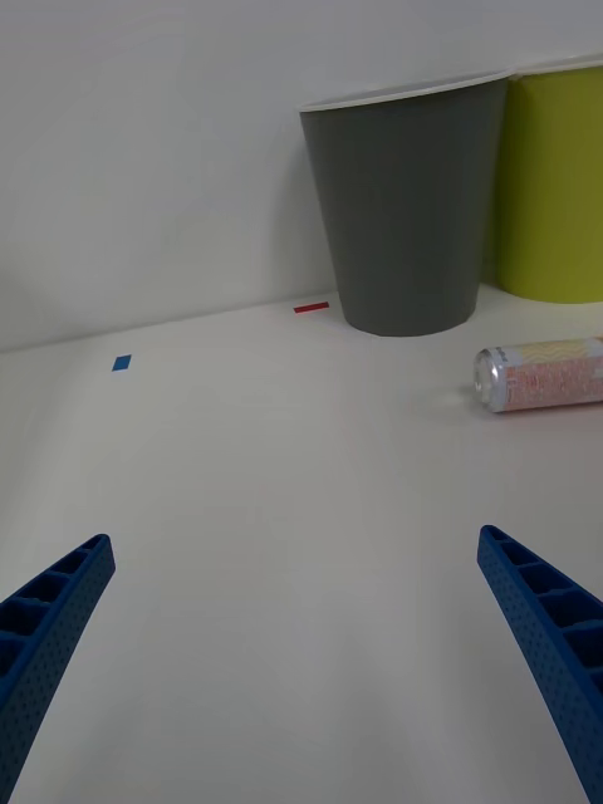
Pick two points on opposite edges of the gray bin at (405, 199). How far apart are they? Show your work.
Real size ≈ 16.7 cm
Opposite edges: (325, 227), (491, 195)
Size in the image = sqrt((491 - 325)^2 + (227 - 195)^2) = 169 px
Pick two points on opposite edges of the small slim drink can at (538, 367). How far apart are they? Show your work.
Real size ≈ 5.1 cm
Opposite edges: (536, 343), (543, 406)
Size in the image = sqrt((543 - 536)^2 + (406 - 343)^2) = 63 px
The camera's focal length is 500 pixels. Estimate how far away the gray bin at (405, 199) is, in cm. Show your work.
Distance from the camera = focal length * real size / size in the image = 500 * 16.7 / 169 = 49.4 cm
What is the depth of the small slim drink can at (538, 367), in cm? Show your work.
Distance from the camera = focal length * real size / size in the image = 500 * 5.1 / 63 = 40.5 cm
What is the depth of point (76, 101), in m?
0.53
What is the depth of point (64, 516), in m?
0.38
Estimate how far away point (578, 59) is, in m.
0.56
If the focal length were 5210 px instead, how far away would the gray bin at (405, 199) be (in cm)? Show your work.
Distance from the camera = focal length * real size / size in the image = 5210 * 16.7 / 169 = 514.8 cm
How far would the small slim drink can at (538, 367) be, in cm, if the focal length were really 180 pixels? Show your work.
Distance from the camera = focal length * real size / size in the image = 180 * 5.1 / 63 = 14.6 cm
